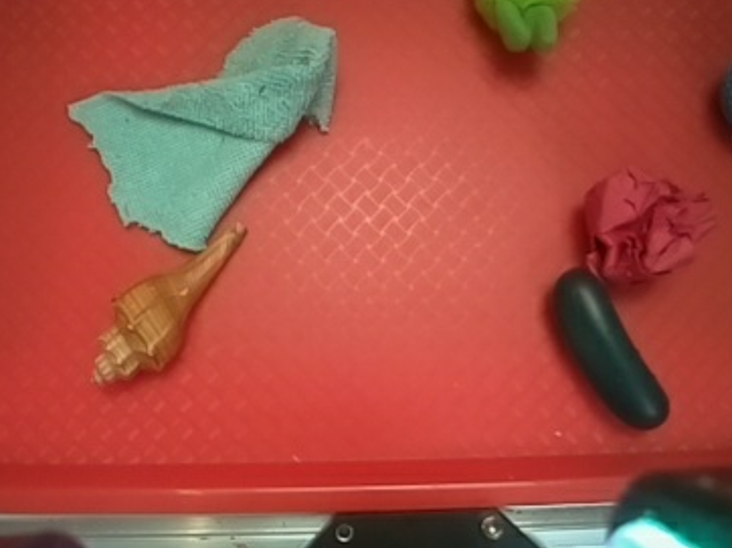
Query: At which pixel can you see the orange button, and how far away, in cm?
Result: not in frame
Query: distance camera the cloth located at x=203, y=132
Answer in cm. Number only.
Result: 28.6
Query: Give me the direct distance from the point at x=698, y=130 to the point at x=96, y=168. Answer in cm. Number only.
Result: 26.4
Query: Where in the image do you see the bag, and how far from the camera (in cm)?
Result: no bag in this image
